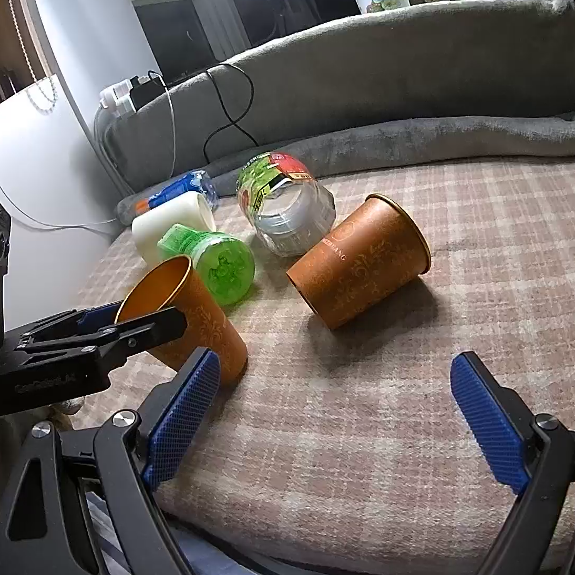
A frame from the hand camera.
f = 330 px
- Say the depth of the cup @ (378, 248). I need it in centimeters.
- 20.4 centimeters.
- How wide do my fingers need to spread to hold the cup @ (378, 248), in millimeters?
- Somewhere near 57 millimeters.
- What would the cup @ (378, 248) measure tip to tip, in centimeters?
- About 8.6 centimeters.
